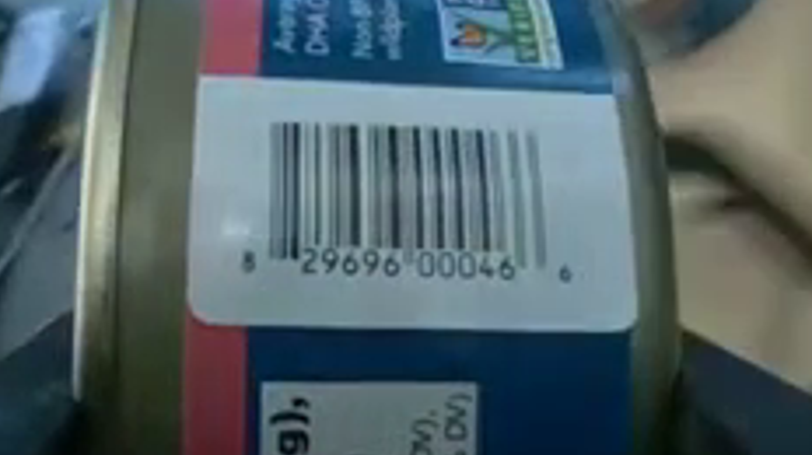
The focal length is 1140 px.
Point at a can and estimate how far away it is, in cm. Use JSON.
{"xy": [376, 271], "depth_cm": 8.1}
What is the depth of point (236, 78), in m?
0.086
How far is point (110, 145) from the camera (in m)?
0.084
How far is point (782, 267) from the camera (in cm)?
36.6
